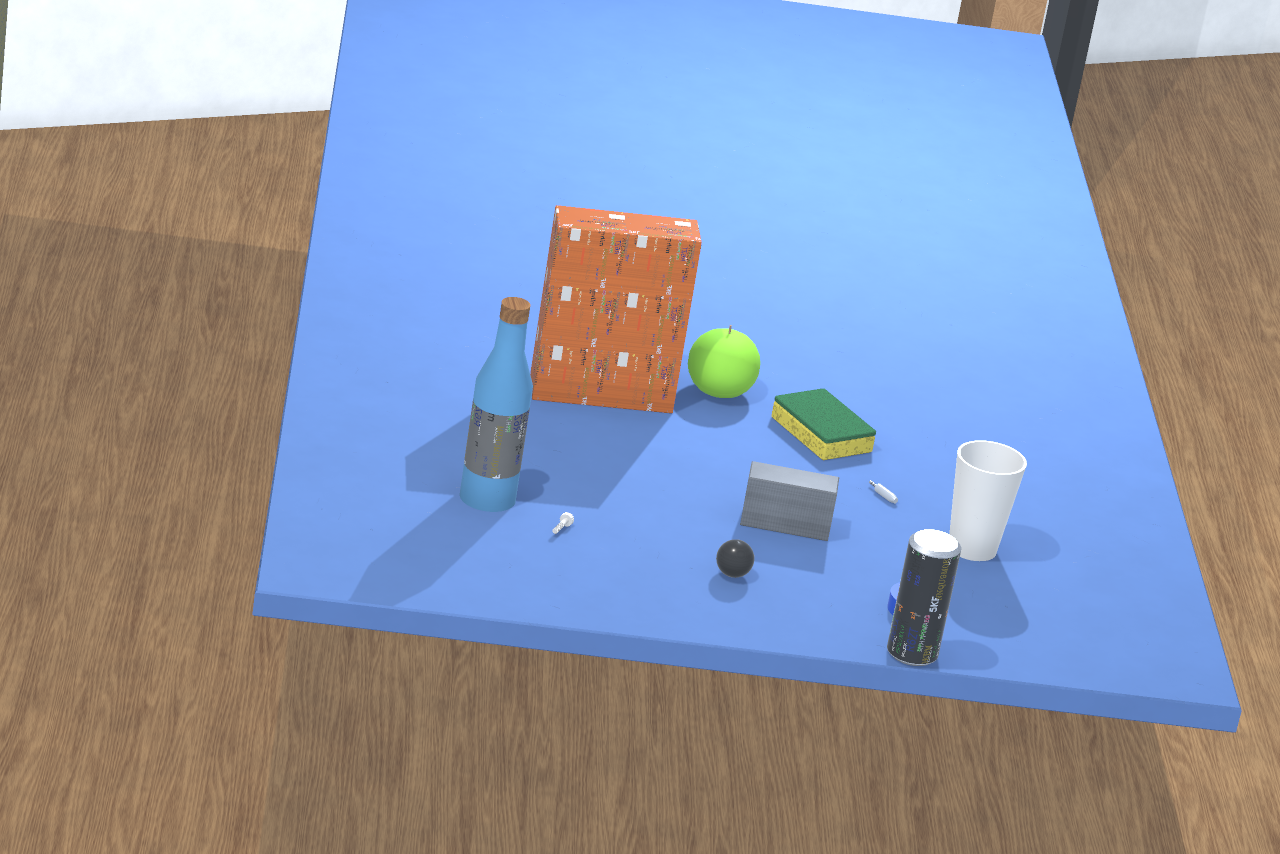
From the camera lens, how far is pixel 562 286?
13.421 feet

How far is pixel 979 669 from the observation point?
3775mm

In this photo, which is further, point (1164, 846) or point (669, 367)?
point (1164, 846)

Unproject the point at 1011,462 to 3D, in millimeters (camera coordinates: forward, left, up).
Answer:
(3974, -397, -38)

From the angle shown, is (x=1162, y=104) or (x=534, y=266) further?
(x=1162, y=104)

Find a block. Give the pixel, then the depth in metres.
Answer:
(789, 501), 3.949 metres

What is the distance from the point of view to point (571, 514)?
12.822ft

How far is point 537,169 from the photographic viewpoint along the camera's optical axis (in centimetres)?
471.8

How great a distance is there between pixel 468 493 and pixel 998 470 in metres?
0.570

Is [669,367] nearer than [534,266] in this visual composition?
Yes

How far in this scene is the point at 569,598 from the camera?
148.83 inches

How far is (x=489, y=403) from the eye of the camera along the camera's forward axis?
12.661 ft

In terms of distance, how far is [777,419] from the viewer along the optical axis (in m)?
4.191

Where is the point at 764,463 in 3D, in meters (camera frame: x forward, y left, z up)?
(3.974, -0.133, -0.039)

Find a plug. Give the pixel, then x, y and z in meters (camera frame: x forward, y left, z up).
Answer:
[884, 492], at (4.067, -0.267, -0.072)

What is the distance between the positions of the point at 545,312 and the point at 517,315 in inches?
11.02

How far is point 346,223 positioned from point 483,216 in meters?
0.180

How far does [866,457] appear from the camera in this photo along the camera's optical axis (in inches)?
163.43

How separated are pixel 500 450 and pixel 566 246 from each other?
0.975 ft
